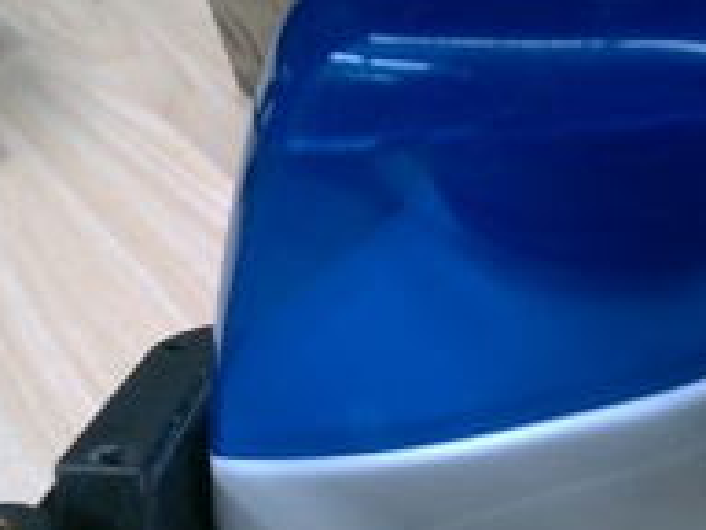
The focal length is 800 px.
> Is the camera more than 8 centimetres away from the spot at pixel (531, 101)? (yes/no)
No
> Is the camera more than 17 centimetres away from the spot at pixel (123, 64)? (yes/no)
Yes
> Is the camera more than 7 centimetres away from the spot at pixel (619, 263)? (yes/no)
No
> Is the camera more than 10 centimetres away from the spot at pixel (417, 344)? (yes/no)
No
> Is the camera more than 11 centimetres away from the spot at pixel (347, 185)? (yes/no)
No
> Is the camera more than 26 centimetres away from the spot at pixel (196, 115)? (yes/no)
Yes
